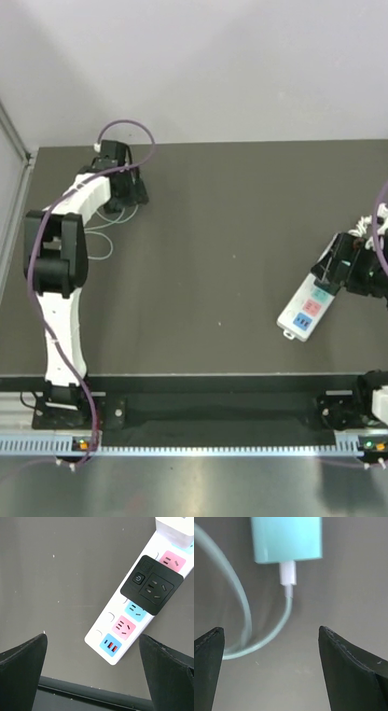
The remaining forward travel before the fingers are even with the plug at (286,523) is 33 millimeters.
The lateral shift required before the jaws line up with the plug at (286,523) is 8 millimeters to the right.
